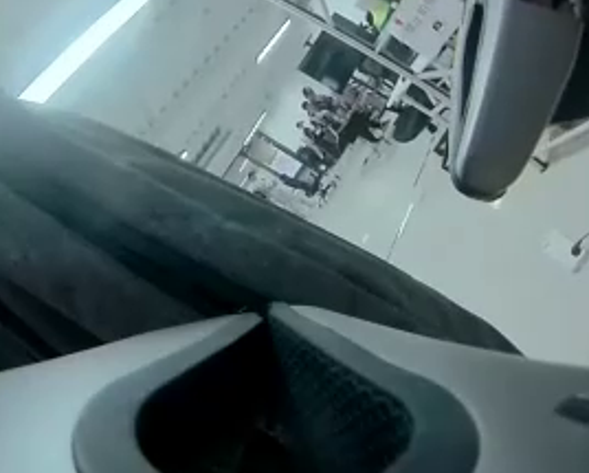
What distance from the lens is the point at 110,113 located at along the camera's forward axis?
8.906 ft

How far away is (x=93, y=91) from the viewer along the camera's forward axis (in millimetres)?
2258

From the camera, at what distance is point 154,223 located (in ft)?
0.38

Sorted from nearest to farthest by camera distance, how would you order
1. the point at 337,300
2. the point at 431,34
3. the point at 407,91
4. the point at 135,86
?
the point at 337,300
the point at 431,34
the point at 407,91
the point at 135,86

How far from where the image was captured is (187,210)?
0.13m

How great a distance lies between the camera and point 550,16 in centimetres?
8.9

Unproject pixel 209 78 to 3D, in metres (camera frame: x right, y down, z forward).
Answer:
(-0.993, -1.843, 3.490)

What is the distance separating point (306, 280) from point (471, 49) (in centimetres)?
14.4

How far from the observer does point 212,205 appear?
0.463 feet

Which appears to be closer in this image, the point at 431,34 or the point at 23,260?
the point at 23,260

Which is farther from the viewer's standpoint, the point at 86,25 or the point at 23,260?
the point at 86,25

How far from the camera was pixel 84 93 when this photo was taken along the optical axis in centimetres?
218.6

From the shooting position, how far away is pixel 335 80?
3.37 meters

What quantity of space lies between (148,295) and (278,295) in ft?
0.16

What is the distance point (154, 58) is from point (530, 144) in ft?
11.39

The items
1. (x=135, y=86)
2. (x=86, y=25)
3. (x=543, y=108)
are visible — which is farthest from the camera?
(x=135, y=86)

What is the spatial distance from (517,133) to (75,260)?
174 millimetres

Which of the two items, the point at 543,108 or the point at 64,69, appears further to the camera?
the point at 64,69

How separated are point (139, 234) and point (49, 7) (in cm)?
229.4

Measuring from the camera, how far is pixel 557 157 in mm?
1388

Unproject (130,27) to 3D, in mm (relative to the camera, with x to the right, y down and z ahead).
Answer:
(-1355, -1674, 2146)

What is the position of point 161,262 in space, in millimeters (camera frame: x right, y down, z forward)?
(-47, 11, 116)

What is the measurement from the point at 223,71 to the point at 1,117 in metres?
3.91
